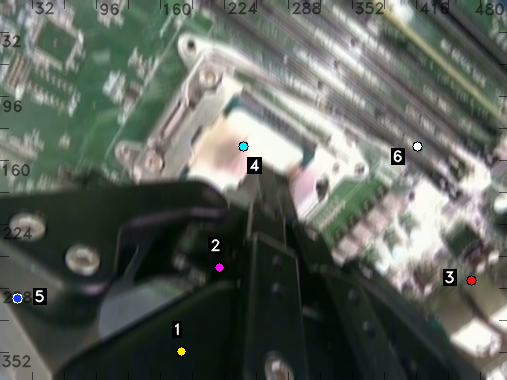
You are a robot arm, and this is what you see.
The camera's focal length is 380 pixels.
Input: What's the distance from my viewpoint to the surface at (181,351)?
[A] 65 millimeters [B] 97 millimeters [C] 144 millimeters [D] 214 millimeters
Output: A
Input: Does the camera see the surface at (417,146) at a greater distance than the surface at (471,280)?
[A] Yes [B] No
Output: B
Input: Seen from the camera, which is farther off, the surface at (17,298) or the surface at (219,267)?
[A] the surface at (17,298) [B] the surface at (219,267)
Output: B
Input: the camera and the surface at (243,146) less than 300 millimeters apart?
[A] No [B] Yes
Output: B
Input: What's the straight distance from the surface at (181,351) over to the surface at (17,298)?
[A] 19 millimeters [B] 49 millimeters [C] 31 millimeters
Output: C
